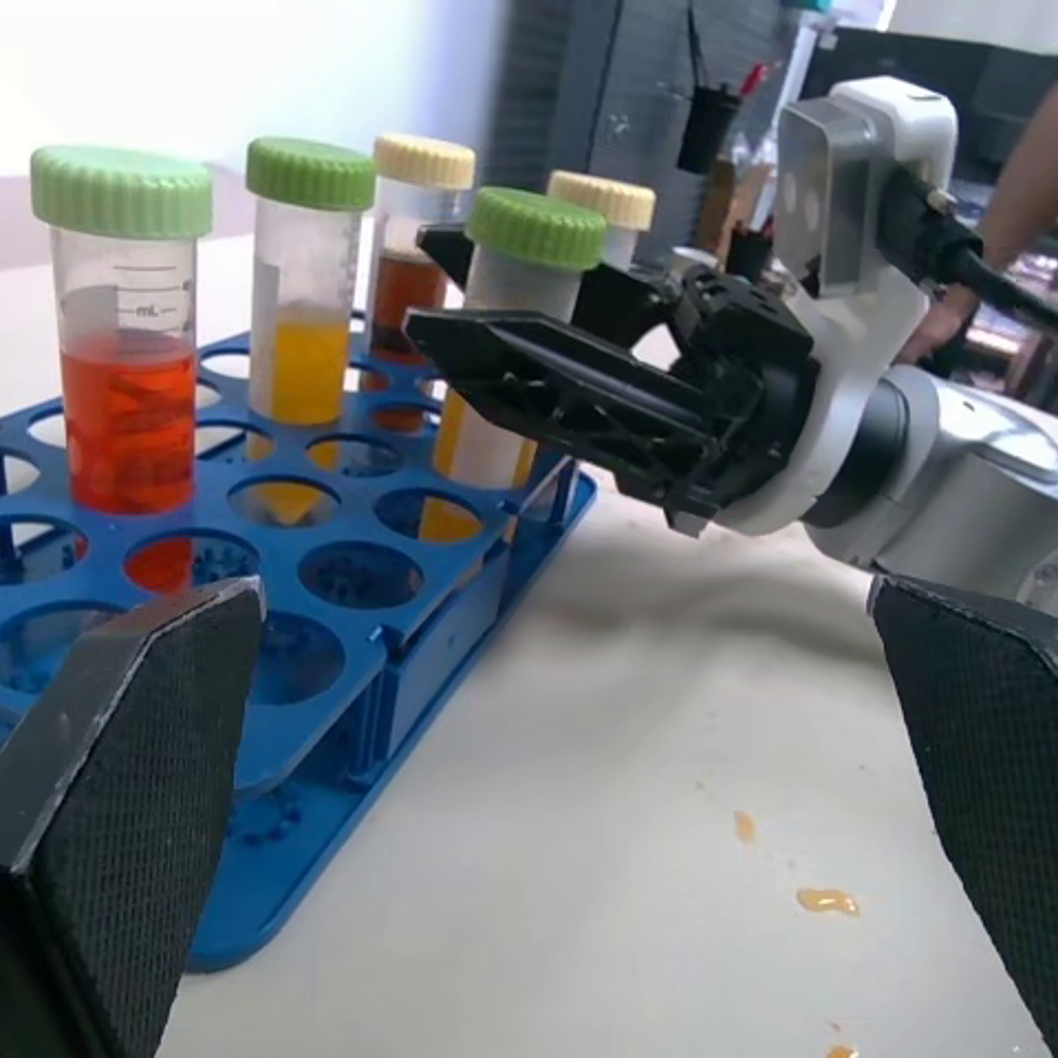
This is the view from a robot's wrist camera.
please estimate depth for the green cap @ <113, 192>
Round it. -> Around 6 in.
